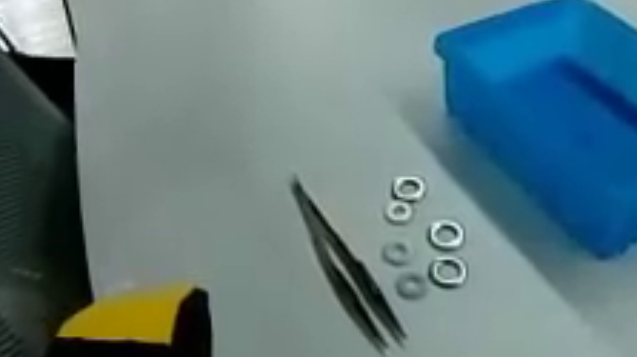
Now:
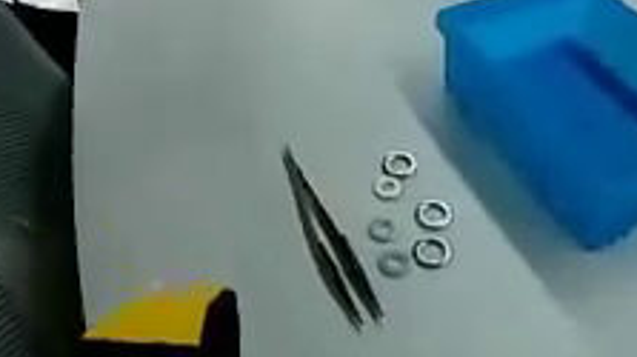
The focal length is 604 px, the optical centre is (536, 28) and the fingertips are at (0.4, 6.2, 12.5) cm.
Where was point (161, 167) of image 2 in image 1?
[167, 203]
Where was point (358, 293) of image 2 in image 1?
[379, 316]
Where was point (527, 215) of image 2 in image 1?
[538, 230]
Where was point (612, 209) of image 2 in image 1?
[622, 218]
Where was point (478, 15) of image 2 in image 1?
[475, 38]
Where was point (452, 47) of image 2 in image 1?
[452, 70]
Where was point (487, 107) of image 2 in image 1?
[490, 127]
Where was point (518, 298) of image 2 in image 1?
[535, 311]
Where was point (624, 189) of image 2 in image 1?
[630, 198]
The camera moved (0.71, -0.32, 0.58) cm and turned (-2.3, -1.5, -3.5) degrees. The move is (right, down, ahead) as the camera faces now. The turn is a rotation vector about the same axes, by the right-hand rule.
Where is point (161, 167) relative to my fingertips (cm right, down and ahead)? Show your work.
In image 1: (167, 203)
Lens distortion: large, but it has little effect on this depth
Corrected for the turn = (167, 203) rotated by (2.3, 1.5, 3.5) degrees = (183, 153)
Shift in x = 183 - 161 = 22 px
Pixels from centre = 183 - 536 = -353 px
Depth = (focal length · move right - pixels from centre · move ahead) / shift = (604 · 0.71 - (-353) · 0.58) / 22 = (428.84 - (-204.74)) / 22 = 633.58 / 22 = 28.8 cm
Right of the camera ≈ -21.2 cm
Down from the camera ≈ 7.9 cm
Offset = (right, down, depth) - fingertips = (-21.2, 7.9, 28.8) - (0.4, 6.2, 12.5) = (-21.6, 1.7, 16.3) cm
If I closed now, would that point be between the fingertips? no
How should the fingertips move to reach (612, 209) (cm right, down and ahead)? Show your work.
In image 1: (622, 218)
Lens distortion: small
Corrected for the turn = (622, 218) rotated by (2.3, 1.5, 3.5) degrees = (626, 198)
Shift in x = 626 - 612 = 14 px
Pixels from centre = 626 - 536 = 90 px
Depth = (focal length · move right - pixels from centre · move ahead) / shift = (604 · 0.71 - 90 · 0.58) / 14 = (428.84 - 52.2) / 14 = 376.64 / 14 = 26.9 cm
Right of the camera ≈ 3.5 cm
Down from the camera ≈ 8.4 cm
Offset = (right, down, depth) - fingertips = (3.5, 8.4, 26.9) - (0.4, 6.2, 12.5) = (3.1, 2.2, 14.4) cm
If I closed now, would that point be between the fingertips? no
